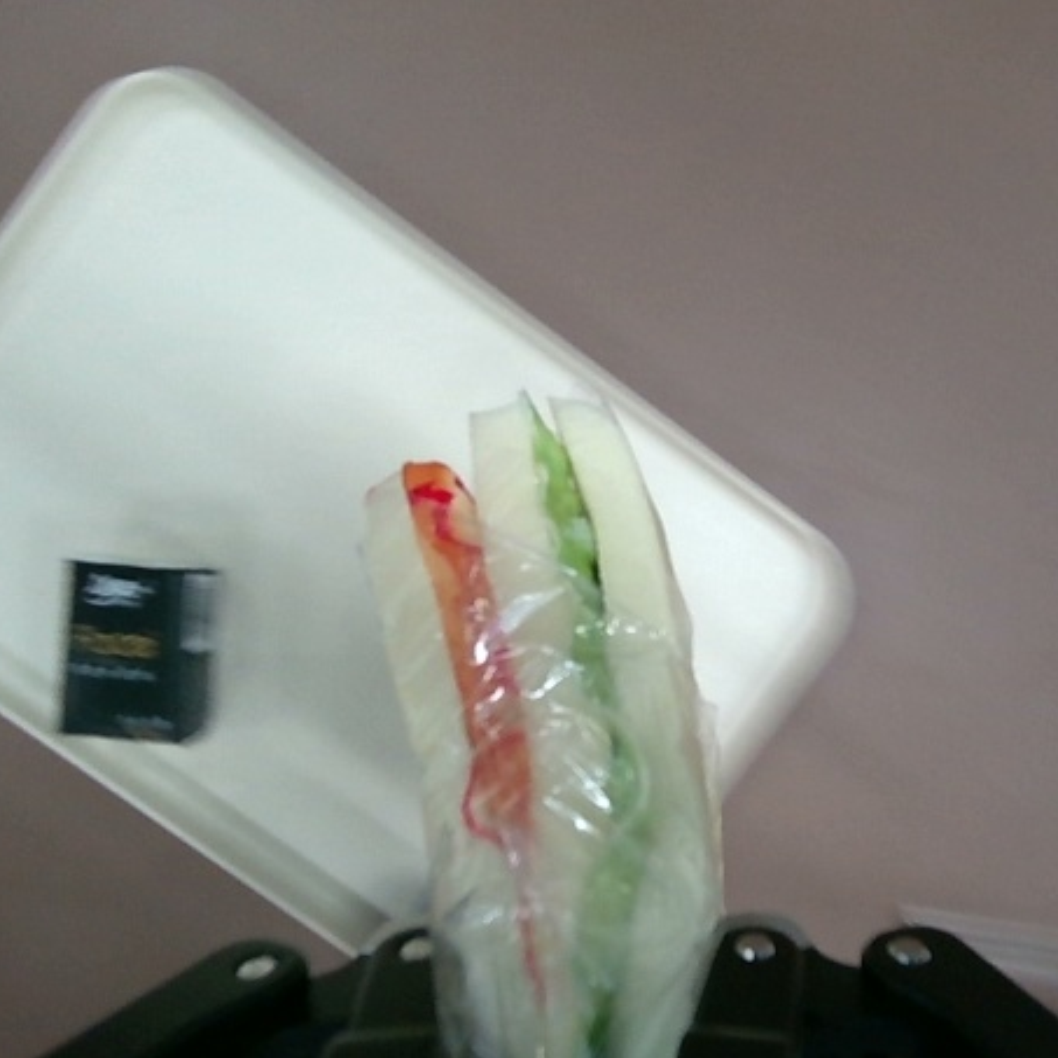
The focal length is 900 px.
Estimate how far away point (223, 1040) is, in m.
0.097
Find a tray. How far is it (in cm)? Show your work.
Location: (197, 342)
Edges: (139, 806), (513, 304)
Size in the image = √((513 − 139)² + (806 − 304)²) = 626 px
Real size ≈ 27.5 cm
Distance = focal length × real size / size in the image = 900 × 27.5 / 626 = 39.5 cm
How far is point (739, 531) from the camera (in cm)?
39.5
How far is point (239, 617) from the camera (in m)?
0.392
